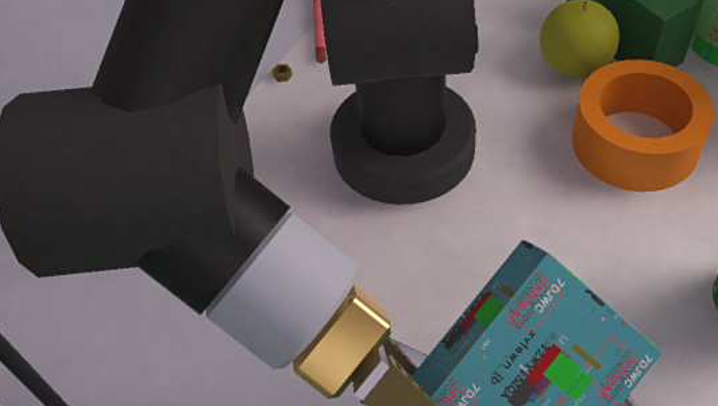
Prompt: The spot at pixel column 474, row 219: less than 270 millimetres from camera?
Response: No

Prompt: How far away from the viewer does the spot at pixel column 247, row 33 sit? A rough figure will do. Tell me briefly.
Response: About 385 millimetres from the camera.

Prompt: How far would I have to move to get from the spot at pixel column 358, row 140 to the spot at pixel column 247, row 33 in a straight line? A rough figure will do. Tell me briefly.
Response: Looks like 265 millimetres.

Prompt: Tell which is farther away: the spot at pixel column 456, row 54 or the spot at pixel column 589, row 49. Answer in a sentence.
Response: That's the spot at pixel column 589, row 49.

